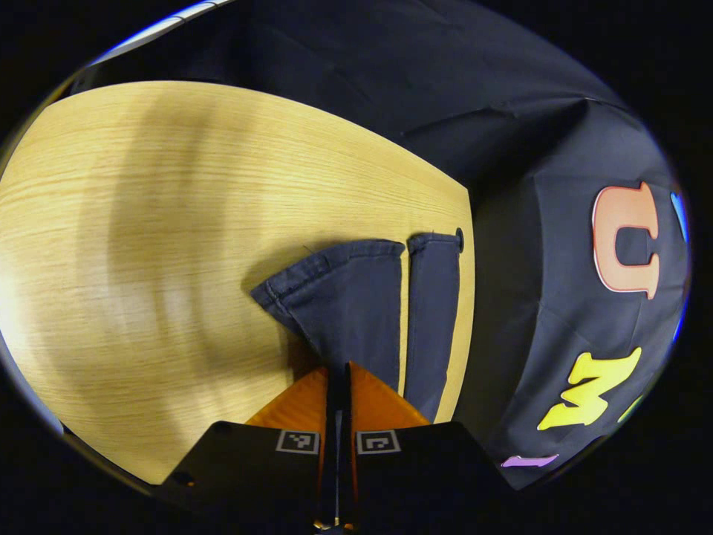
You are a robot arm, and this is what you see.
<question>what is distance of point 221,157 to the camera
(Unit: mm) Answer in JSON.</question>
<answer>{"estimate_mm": 115}</answer>
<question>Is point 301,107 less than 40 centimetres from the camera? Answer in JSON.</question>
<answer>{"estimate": true}</answer>
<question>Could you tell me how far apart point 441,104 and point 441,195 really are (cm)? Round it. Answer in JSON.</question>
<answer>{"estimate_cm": 33}</answer>
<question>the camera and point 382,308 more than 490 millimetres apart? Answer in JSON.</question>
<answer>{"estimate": false}</answer>
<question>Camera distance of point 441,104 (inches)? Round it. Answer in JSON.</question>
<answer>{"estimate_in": 17}</answer>
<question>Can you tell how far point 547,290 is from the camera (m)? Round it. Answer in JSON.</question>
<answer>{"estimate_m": 0.42}</answer>
